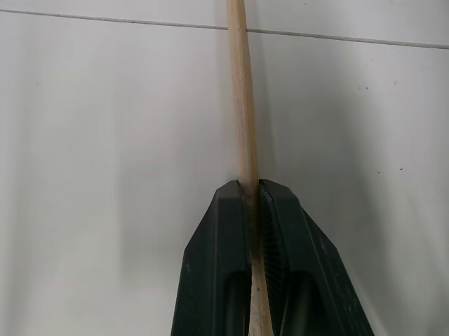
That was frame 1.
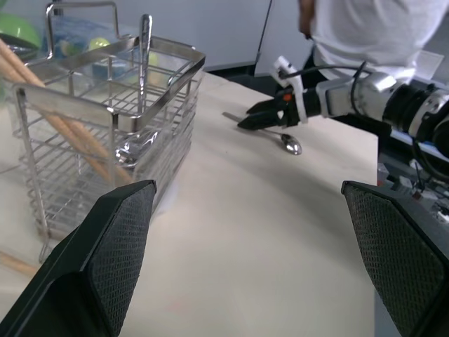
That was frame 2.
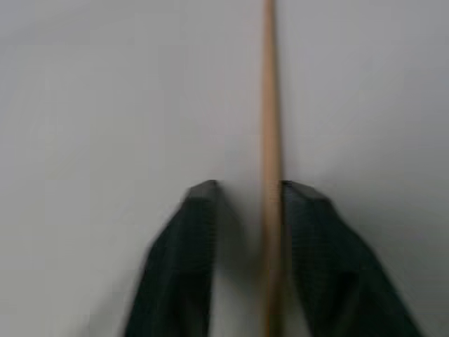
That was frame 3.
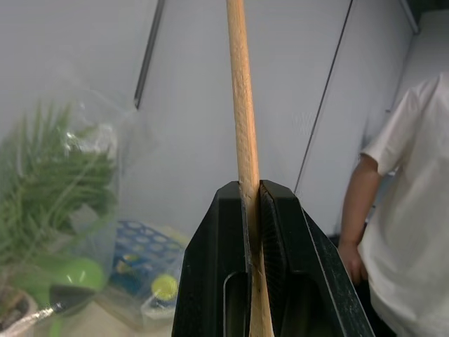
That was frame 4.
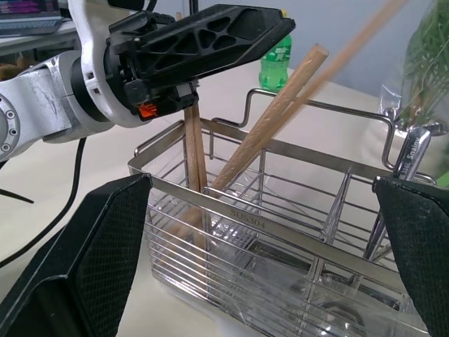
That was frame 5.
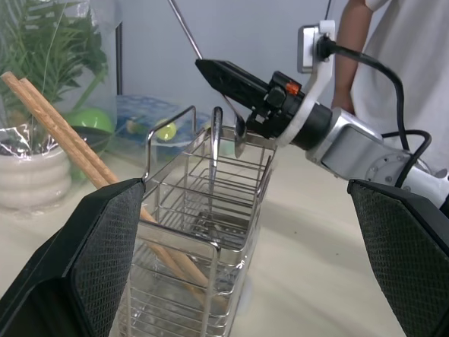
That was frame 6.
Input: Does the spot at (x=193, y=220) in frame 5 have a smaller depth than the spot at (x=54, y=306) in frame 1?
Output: nope
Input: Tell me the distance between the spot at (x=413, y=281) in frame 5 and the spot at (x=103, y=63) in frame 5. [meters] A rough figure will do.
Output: 0.18 m
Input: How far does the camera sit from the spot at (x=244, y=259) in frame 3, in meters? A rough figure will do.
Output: 0.09 m
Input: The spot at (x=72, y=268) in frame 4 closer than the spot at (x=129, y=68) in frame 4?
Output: yep
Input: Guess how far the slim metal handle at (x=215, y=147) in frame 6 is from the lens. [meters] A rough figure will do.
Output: 0.32 m
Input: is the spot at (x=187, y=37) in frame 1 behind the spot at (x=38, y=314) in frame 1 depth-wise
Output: yep
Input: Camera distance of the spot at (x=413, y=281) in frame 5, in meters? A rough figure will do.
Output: 0.08 m
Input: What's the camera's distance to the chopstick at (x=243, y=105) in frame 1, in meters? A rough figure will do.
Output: 0.10 m
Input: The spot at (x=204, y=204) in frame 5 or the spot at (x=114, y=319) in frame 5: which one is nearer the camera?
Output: the spot at (x=114, y=319) in frame 5
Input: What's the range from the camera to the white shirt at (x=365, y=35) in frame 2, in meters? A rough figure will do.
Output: 0.85 m
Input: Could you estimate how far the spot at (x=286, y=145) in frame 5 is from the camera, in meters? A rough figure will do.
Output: 0.23 m
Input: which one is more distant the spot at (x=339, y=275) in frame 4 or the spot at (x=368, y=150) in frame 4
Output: the spot at (x=368, y=150) in frame 4
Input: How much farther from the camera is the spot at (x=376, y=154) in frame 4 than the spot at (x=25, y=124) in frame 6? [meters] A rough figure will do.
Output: 0.39 m
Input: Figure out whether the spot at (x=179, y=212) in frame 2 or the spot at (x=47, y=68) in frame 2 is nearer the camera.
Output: the spot at (x=47, y=68) in frame 2
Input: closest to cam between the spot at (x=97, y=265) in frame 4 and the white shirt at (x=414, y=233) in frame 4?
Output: the spot at (x=97, y=265) in frame 4
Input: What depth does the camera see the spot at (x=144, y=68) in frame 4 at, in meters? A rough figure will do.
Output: 0.84 m
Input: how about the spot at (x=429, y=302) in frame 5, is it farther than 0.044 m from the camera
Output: yep
